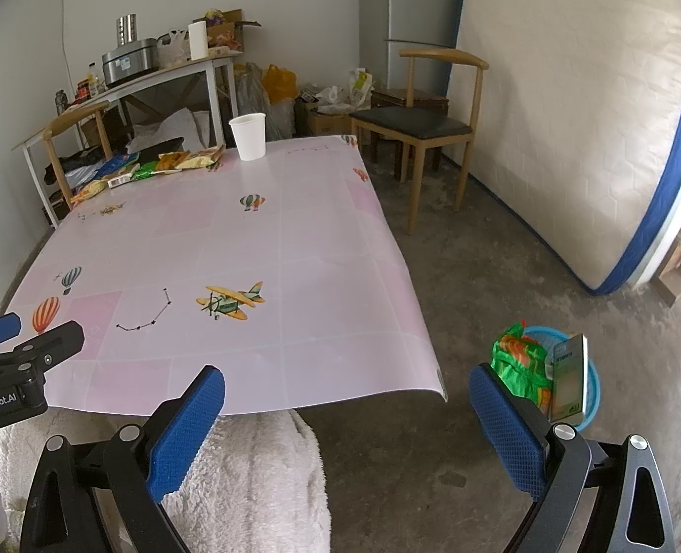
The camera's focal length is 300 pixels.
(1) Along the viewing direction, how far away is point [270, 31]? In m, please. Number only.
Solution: 1.642
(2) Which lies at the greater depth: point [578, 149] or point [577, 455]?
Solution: point [578, 149]
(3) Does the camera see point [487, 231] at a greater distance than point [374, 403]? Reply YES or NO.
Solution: YES
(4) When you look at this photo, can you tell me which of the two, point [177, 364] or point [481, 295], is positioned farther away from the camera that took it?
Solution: point [481, 295]
